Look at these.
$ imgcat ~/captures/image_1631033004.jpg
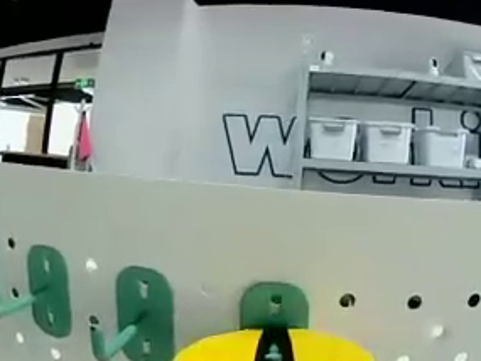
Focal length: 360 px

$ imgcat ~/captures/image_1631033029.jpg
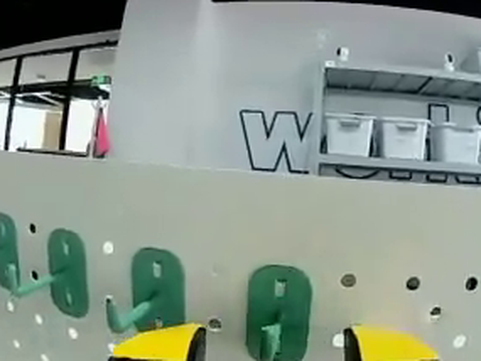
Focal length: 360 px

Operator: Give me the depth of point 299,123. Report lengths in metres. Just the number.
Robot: 2.6
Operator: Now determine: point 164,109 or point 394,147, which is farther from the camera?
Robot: point 164,109
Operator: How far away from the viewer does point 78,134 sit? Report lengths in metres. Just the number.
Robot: 3.7
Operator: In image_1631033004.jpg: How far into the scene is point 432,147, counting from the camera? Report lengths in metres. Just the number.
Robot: 1.9
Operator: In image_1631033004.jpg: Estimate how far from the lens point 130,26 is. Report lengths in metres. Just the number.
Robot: 2.7
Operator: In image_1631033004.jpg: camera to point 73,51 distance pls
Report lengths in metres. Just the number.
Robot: 3.5
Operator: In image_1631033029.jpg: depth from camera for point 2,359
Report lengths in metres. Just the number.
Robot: 0.2
